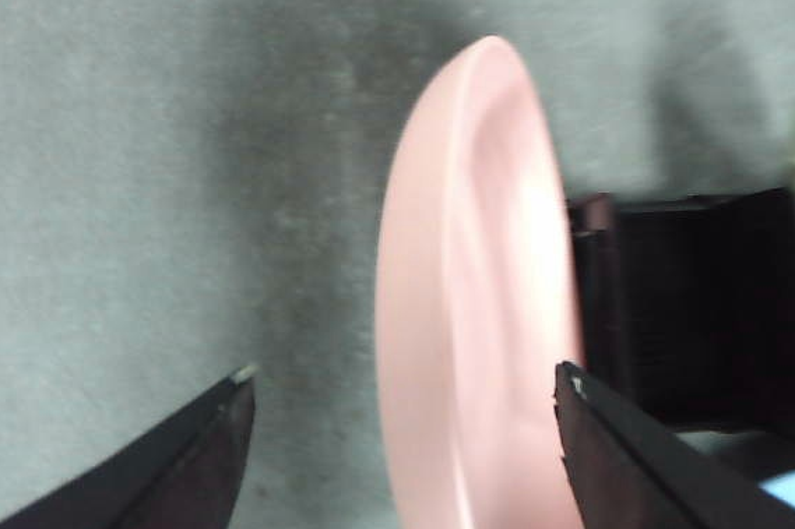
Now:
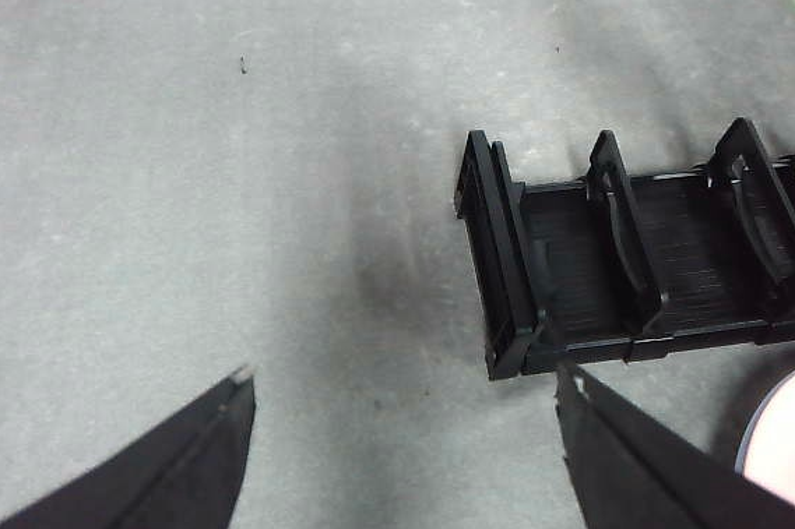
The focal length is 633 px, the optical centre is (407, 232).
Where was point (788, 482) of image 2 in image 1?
out of view
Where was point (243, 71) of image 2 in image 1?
out of view
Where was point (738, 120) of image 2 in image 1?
[783, 193]
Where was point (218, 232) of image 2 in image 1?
[50, 228]
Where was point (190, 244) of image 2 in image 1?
[8, 245]
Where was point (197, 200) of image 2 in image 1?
[19, 174]
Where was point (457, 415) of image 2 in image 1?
[354, 504]
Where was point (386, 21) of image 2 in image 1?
out of view
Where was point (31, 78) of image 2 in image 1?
out of view
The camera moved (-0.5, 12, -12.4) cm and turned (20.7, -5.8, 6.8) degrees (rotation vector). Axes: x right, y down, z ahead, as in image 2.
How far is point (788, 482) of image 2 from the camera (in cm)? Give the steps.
In image 1: out of view, so can't triangulate
Estimated depth ≈ 34.0 cm
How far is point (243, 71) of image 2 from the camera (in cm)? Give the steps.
In image 1: out of view, so can't triangulate
Estimated depth ≈ 46.9 cm
